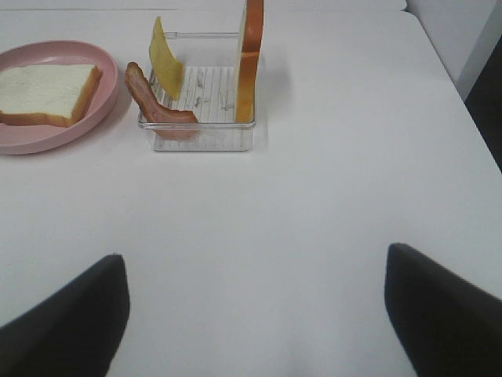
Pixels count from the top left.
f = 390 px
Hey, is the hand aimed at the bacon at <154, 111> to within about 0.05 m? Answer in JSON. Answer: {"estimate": false}
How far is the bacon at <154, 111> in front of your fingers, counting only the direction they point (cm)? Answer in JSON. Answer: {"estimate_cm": 34.9}
